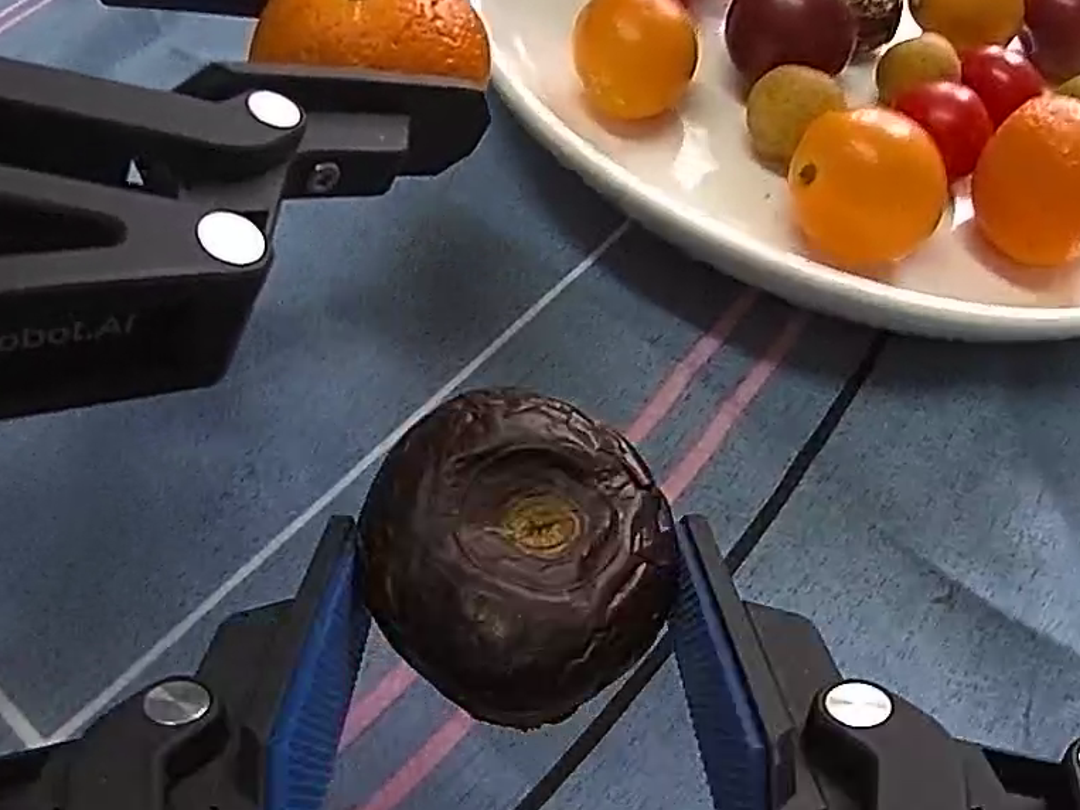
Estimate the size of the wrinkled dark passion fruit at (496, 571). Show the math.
Physical size ≈ 4.2 cm
Opposite edges: (406, 662), (626, 442)
Apparent size = √((626 - 406)² + (662 - 442)²) = 311 px
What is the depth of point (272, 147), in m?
0.099
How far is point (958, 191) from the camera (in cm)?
22.2
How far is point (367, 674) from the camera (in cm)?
15.0
